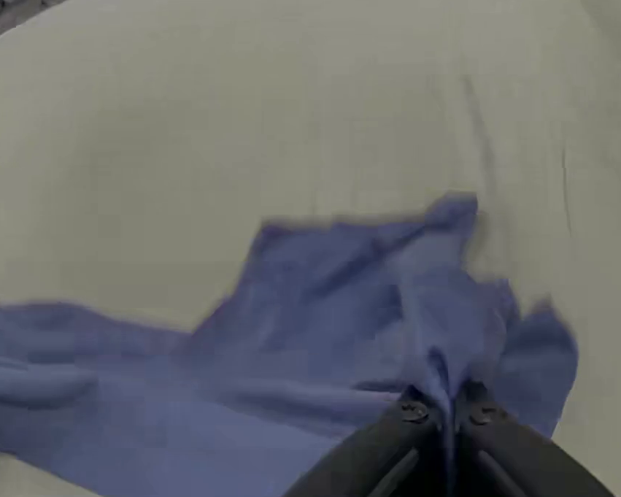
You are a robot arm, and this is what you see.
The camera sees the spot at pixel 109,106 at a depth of 49.7 centimetres.
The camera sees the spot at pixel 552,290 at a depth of 24.1 centimetres.
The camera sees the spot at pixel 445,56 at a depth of 38.9 centimetres.
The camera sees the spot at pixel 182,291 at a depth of 32.1 centimetres.
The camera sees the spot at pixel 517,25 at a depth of 39.7 centimetres.
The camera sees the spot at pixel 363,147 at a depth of 34.7 centimetres.
